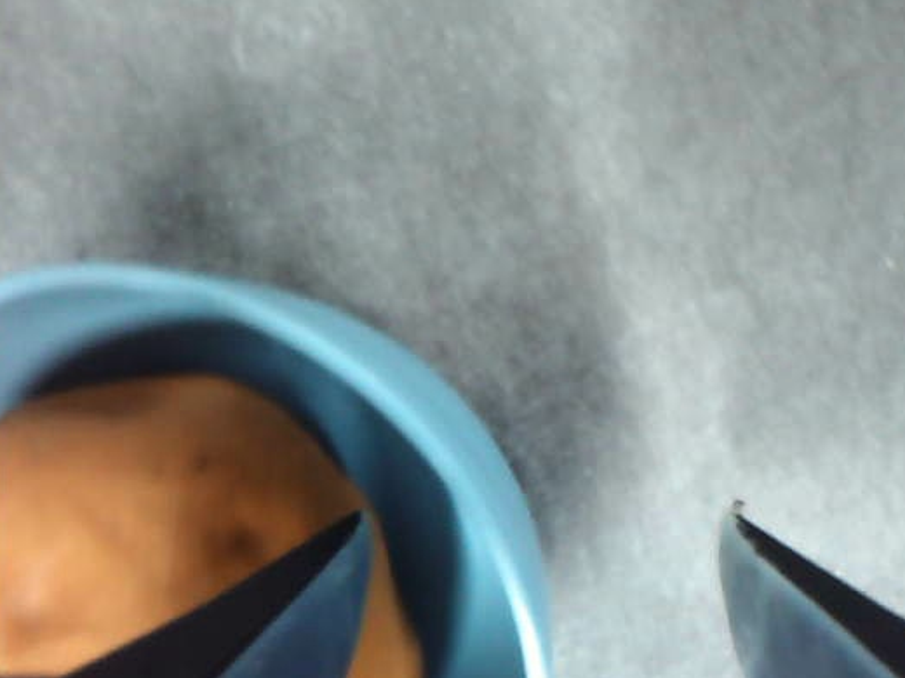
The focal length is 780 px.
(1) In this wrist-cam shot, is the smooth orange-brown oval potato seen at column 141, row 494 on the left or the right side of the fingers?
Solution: Left
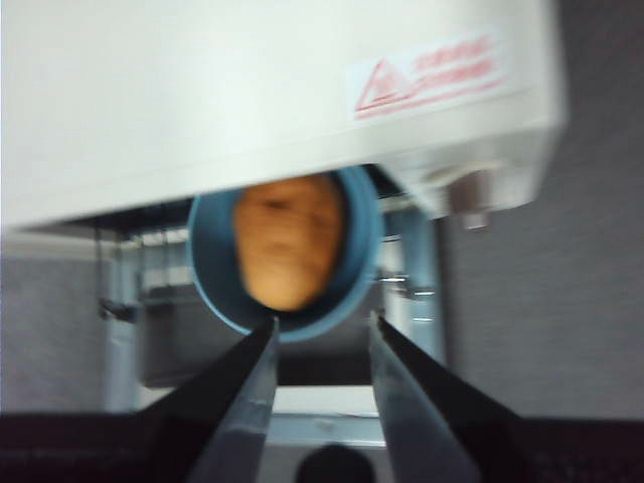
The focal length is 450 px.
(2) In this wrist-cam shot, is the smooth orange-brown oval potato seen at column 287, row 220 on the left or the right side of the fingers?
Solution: Left
